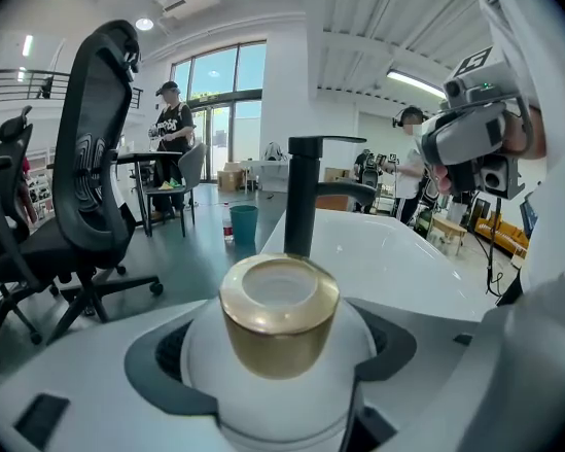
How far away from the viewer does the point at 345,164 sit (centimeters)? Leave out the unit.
314
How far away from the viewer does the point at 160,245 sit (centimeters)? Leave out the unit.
100
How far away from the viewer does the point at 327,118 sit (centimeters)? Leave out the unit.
286
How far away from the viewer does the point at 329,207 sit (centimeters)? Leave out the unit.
113
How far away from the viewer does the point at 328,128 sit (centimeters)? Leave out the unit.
292
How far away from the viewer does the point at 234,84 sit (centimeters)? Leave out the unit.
295
